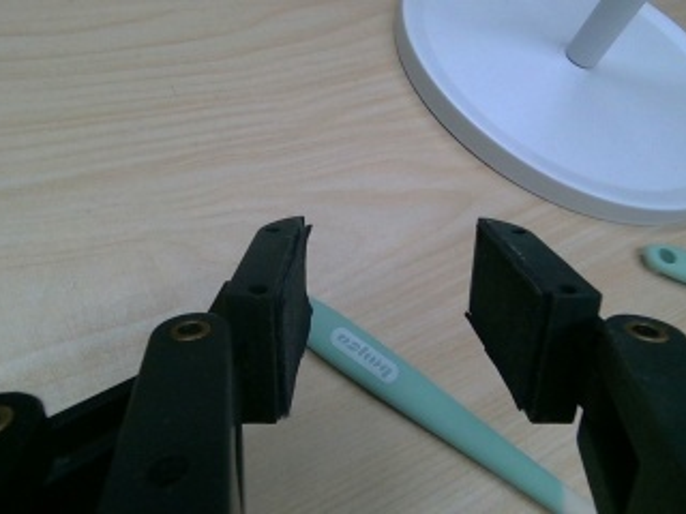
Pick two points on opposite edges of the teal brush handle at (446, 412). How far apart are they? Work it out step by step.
Actual size ≈ 1.2 cm
Edges: (433, 432), (455, 400)
Apparent size = sqrt((455 - 433)^2 + (432 - 400)^2) = 39 px
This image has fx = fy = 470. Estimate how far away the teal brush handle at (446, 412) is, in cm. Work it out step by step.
Depth = focal length * actual size / apparent size = 470 * 1.2 / 39 = 14.5 cm
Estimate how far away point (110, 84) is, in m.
0.185
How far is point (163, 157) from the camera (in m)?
0.174
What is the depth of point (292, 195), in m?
0.179
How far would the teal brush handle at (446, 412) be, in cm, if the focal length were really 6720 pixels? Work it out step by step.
Depth = focal length * actual size / apparent size = 6720 * 1.2 / 39 = 206.8 cm
